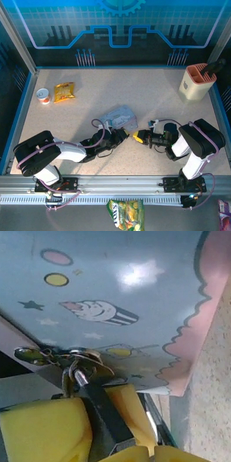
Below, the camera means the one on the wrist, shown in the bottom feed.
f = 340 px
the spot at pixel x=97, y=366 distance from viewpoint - 130 mm
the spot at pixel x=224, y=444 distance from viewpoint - 253 mm
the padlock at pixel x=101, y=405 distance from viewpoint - 121 mm
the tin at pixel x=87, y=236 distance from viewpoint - 60 mm
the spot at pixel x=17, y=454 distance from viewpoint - 126 mm
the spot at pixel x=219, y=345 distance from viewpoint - 229 mm
